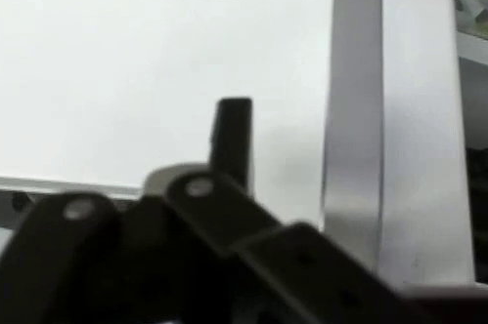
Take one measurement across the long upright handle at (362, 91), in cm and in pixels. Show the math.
True span ≈ 1.2 cm
Endpoints: (330, 91), (384, 92)
Apparent span = √((384 - 330)² + (92 - 91)²) = 54 px
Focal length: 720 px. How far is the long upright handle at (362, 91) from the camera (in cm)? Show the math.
Depth = focal length × true span / apparent span = 720 × 1.2 / 54 = 16.0 cm
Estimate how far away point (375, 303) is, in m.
0.085
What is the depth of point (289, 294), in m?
0.086
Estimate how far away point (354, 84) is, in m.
0.165
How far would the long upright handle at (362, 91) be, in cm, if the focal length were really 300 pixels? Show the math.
Depth = focal length × true span / apparent span = 300 × 1.2 / 54 = 6.7 cm
